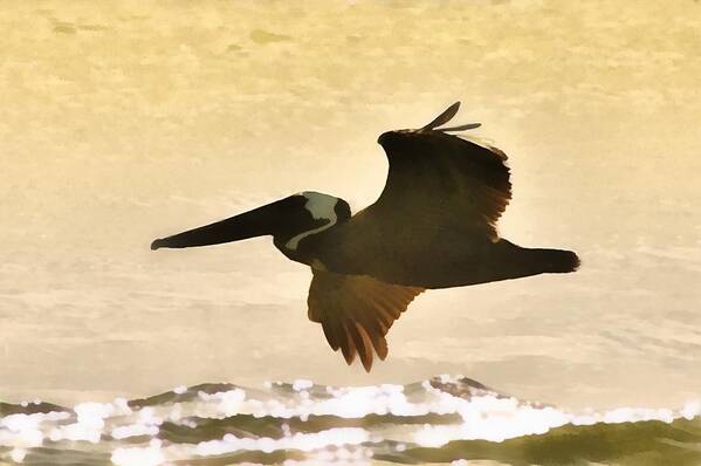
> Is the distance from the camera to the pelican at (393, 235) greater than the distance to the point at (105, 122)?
no
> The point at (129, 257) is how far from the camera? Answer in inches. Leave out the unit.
175.4
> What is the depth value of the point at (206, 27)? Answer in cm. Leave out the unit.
454.1
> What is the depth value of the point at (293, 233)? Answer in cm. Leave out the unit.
373.7
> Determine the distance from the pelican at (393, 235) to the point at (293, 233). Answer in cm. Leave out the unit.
27.5
